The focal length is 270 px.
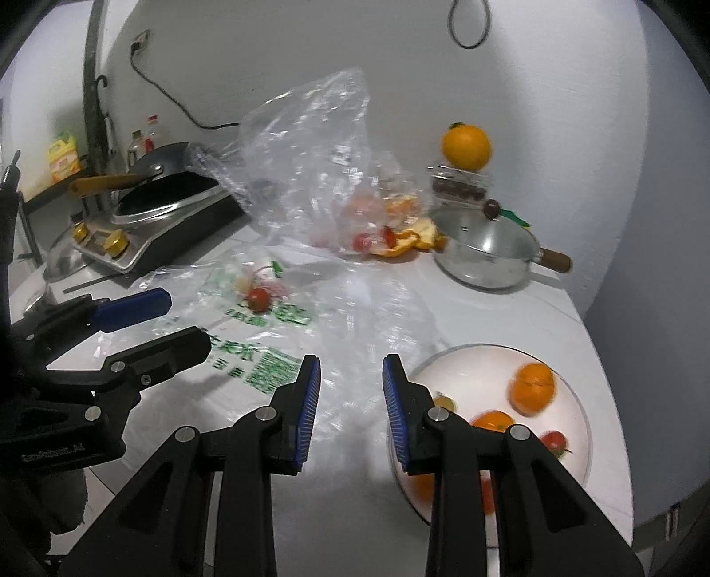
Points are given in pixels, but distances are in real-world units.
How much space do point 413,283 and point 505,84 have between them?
50.1cm

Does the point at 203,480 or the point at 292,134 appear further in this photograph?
the point at 292,134

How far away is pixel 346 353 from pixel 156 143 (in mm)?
831

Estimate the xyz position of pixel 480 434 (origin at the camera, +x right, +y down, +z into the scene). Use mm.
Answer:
(40, 44, 69)

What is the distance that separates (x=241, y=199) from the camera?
1.381ft

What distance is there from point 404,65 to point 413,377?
0.598m

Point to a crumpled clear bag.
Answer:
(311, 147)

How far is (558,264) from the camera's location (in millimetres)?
314

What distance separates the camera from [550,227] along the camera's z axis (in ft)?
1.771

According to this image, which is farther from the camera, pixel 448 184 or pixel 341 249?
pixel 448 184

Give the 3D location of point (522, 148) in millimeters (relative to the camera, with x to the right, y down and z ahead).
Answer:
(385, -317, 462)

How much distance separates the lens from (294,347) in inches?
10.30

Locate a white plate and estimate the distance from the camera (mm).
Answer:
[466,364], 220 mm

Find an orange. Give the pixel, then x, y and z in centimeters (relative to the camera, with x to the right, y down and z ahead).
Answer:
[466,147], at (20.3, -25.0, 40.0)

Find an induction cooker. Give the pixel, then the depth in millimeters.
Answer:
(173,227), 327 millimeters

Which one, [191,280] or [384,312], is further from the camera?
[191,280]

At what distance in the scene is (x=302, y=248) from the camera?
1.005 feet

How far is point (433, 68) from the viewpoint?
1.369ft

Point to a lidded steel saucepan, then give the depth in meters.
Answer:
(486,253), 0.303 meters

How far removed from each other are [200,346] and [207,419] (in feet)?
0.390

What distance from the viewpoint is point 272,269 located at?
30.1 cm

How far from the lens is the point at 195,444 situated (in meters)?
0.060
